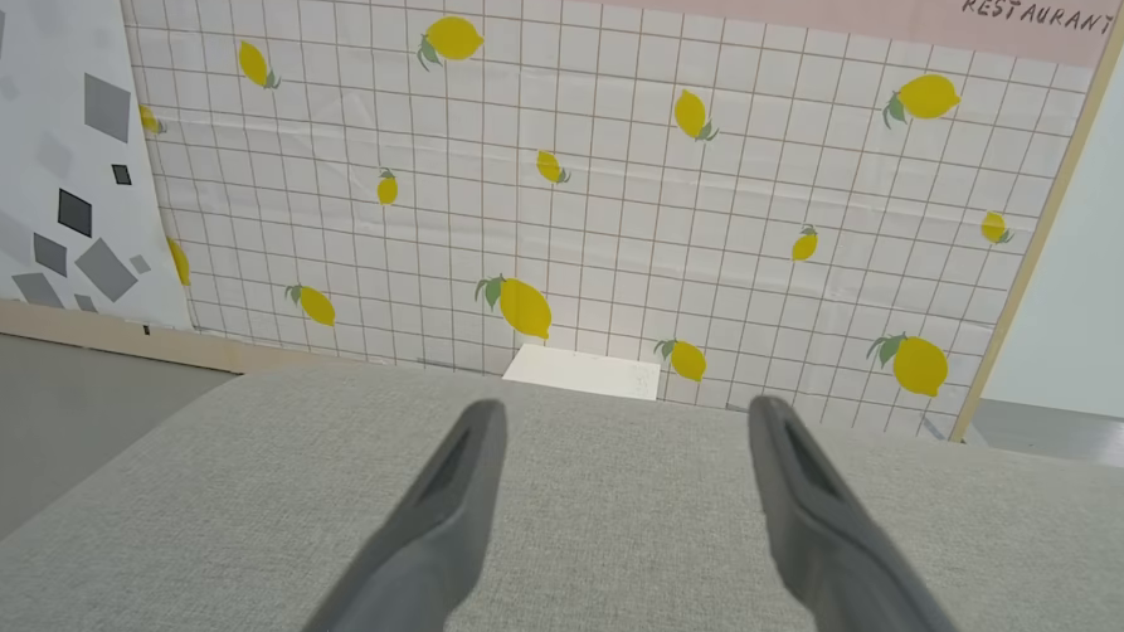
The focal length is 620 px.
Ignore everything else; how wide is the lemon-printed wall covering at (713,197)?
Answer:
about 44.6 cm
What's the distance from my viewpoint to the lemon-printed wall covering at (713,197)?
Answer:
about 80.1 cm
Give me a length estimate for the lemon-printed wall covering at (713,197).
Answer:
about 119.2 cm
